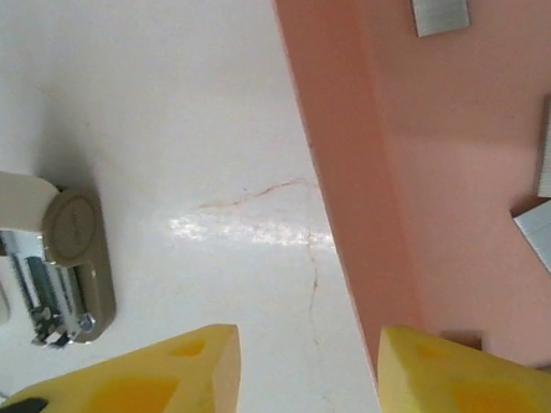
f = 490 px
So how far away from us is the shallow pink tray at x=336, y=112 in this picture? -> 0.107 m
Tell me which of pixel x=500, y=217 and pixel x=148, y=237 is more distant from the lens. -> pixel x=148, y=237
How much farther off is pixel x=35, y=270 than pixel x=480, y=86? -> 0.046 m
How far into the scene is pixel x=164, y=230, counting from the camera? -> 0.166 m
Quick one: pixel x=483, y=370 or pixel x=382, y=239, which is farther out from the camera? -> pixel x=382, y=239
